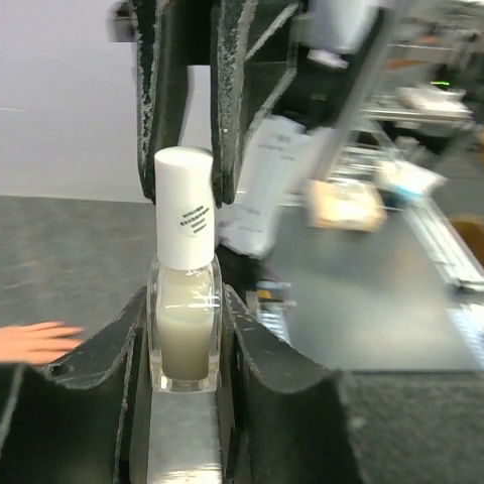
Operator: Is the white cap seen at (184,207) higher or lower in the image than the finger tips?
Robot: Higher.
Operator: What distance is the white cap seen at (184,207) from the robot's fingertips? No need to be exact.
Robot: 0.06 m.
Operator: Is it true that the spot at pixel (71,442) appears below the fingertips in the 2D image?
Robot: Yes.
